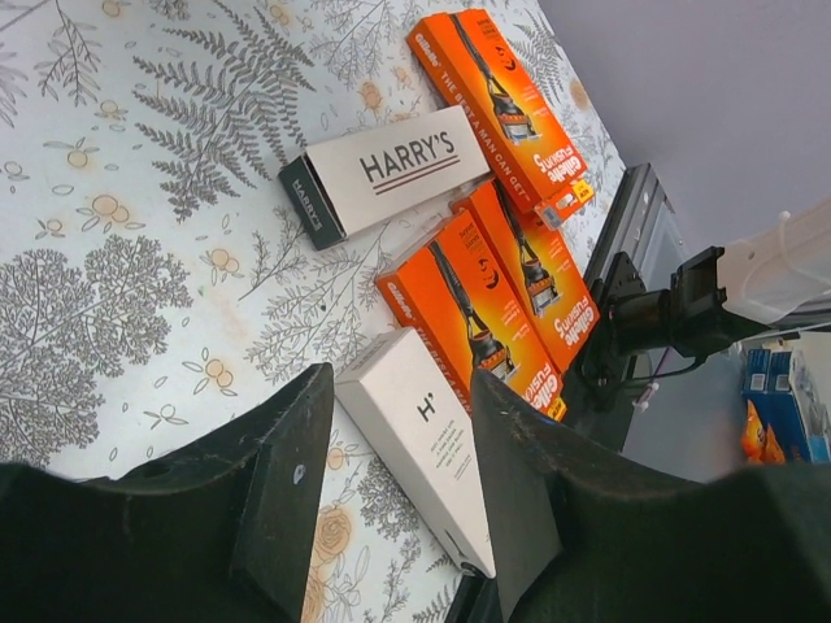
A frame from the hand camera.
[request] After a 6 inches push forward along its pointing axis, is the end effector still shy of the white box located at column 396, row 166?
[reply] yep
[request] pointing line of jaws within 2 inches of the white box
[reply] nope
